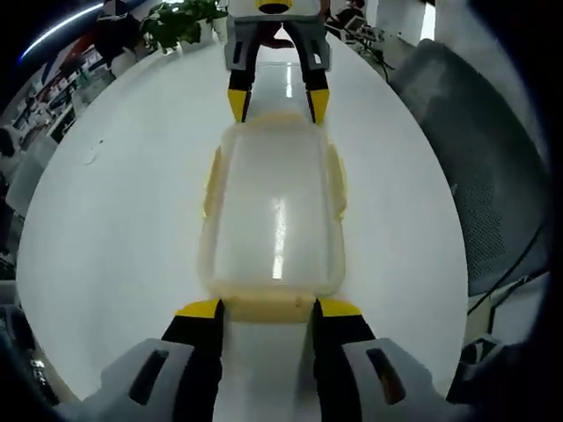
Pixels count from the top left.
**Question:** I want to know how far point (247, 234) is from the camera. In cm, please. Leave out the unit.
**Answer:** 14.5

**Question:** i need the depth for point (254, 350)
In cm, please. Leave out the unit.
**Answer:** 11.0

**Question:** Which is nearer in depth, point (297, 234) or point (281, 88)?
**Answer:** point (297, 234)

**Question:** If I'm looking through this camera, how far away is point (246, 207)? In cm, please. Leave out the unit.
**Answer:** 15.4

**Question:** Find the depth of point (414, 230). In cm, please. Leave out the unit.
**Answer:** 14.1

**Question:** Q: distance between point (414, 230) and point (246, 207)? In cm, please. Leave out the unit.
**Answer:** 15.7

